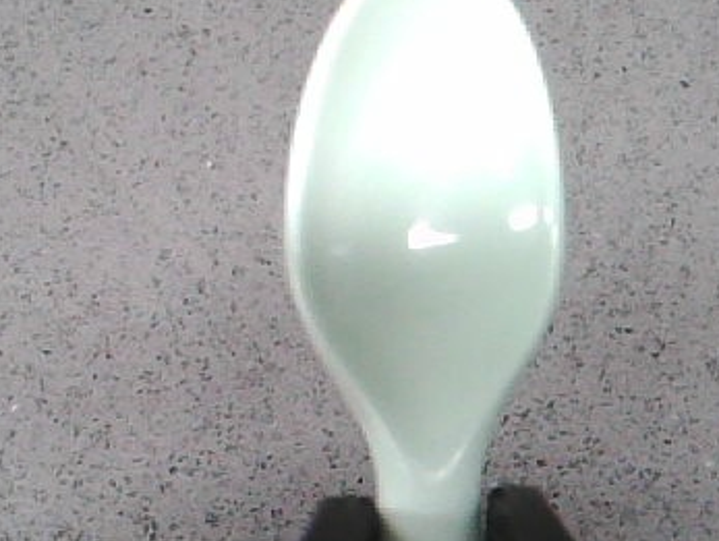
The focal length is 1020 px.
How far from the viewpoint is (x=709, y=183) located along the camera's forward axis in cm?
36.7

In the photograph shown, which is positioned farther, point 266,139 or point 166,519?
point 266,139

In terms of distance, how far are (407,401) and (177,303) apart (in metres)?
0.26

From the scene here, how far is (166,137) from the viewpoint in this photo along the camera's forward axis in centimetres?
38.7

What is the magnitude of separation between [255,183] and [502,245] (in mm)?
269

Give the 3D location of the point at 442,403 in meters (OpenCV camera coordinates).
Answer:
(0.009, 0.015, 0.116)

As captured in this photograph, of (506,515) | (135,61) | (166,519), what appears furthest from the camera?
(135,61)

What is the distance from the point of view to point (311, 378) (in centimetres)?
35.2

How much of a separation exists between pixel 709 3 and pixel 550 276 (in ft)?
1.03

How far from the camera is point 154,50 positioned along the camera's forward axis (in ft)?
1.31

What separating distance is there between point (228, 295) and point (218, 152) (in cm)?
5.6

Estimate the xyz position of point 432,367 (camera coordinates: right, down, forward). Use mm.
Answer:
(8, 11, 116)

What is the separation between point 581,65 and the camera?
1.268 ft

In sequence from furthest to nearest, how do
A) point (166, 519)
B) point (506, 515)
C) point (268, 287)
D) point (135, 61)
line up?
point (135, 61) → point (268, 287) → point (166, 519) → point (506, 515)

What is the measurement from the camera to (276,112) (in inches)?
15.25

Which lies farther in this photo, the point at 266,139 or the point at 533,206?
the point at 266,139

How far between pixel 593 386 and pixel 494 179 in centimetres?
24.3

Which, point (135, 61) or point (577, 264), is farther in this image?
point (135, 61)

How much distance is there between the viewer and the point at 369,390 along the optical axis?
0.12 metres

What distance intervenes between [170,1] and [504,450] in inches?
8.47

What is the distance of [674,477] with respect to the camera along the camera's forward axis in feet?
1.09

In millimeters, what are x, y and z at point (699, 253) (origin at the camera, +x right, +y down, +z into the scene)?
(121, -6, 358)

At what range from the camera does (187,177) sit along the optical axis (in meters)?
0.38
